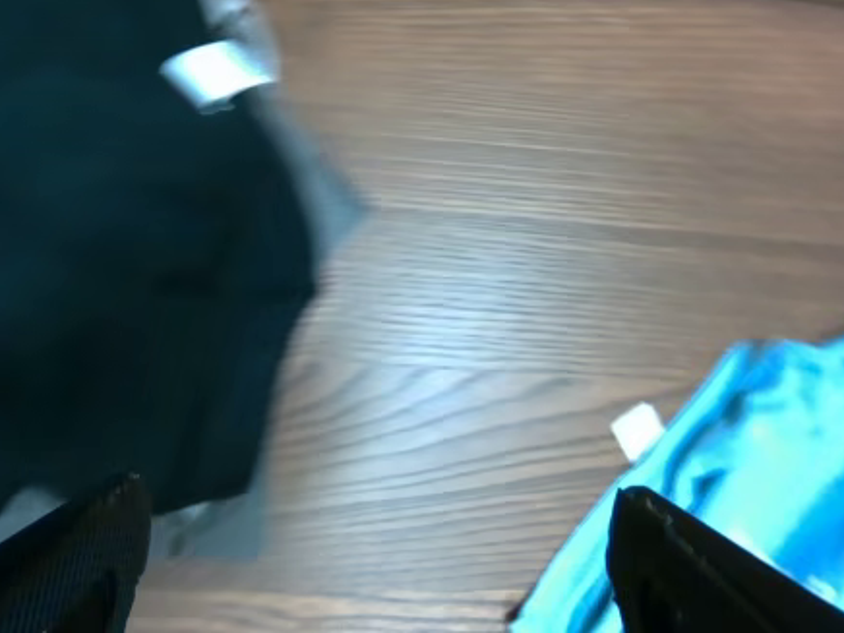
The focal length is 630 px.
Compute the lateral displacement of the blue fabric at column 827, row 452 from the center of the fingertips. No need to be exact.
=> Right 0.26 m
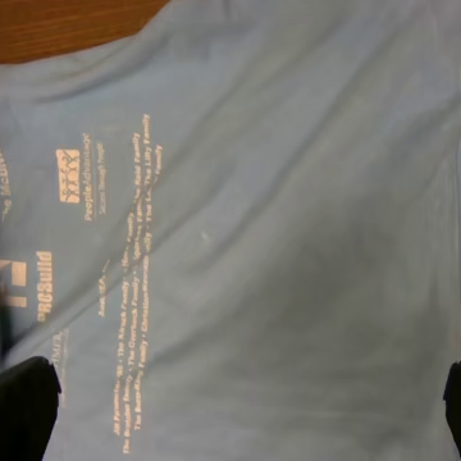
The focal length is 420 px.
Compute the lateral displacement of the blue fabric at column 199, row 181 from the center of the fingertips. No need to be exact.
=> Left 0.04 m
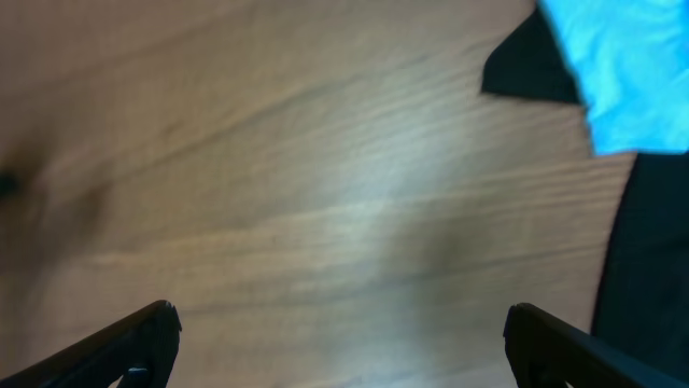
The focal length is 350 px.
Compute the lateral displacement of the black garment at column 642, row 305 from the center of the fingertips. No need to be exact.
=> Right 0.24 m
